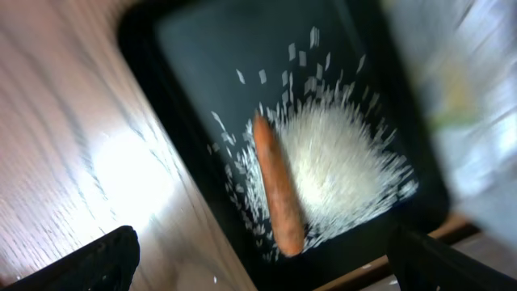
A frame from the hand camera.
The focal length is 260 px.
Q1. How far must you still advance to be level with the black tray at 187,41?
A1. 6.7 inches

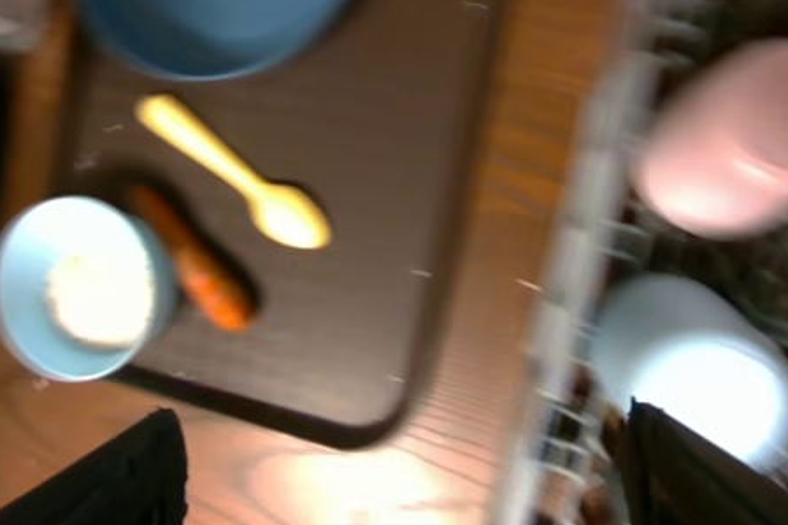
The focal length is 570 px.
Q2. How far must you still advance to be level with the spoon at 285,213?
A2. 11.0 inches

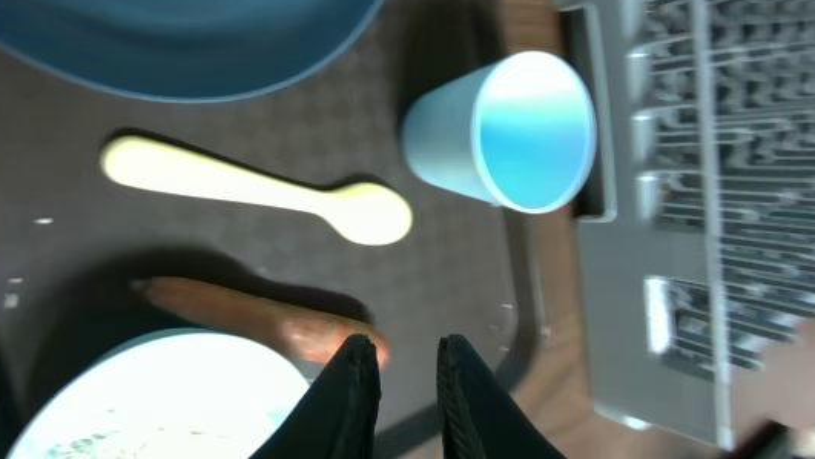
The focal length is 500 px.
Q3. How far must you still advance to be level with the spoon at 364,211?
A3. 6.8 inches

